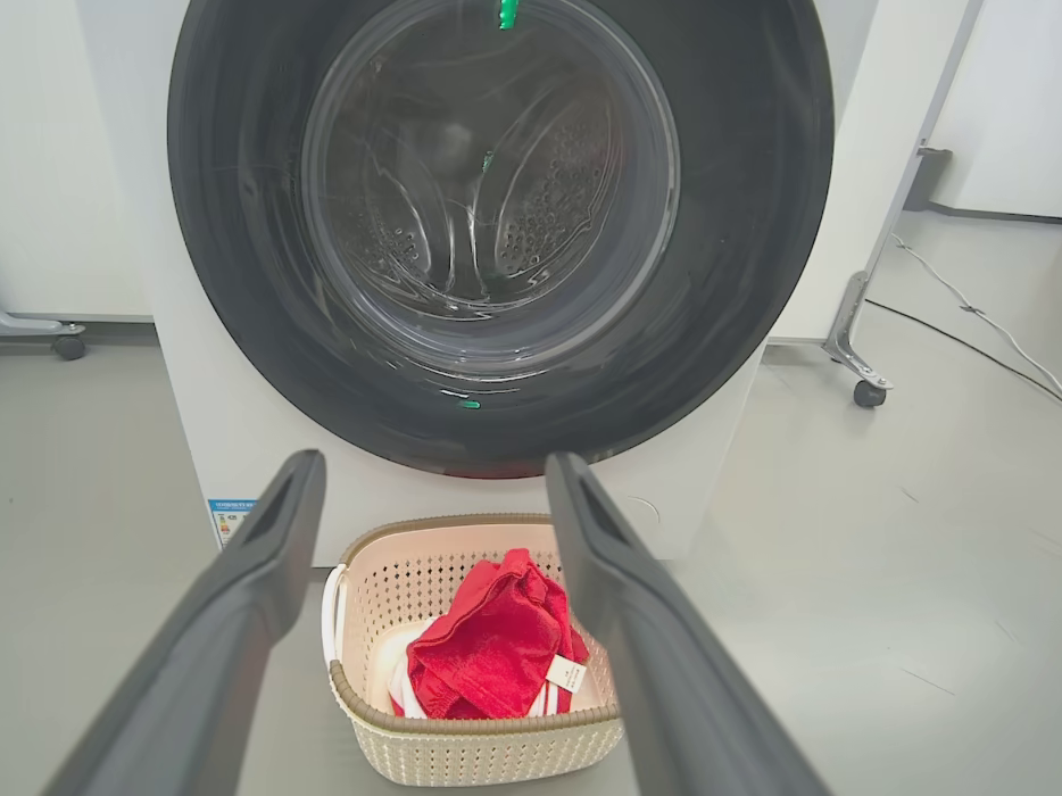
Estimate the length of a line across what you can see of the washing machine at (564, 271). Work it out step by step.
Real span ~ 51.7 cm
Endpoints: (143, 271), (801, 271)
Span in the image = 801 - 143 = 658 px
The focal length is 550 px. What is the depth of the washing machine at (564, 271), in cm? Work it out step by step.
Distance from the camera = focal length * real span / span in the image = 550 * 51.7 / 658 = 43.2 cm
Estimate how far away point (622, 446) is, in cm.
49.2
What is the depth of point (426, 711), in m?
0.499
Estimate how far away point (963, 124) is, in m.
2.527
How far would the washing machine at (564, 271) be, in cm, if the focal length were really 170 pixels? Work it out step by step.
Distance from the camera = focal length * real span / span in the image = 170 * 51.7 / 658 = 13.4 cm
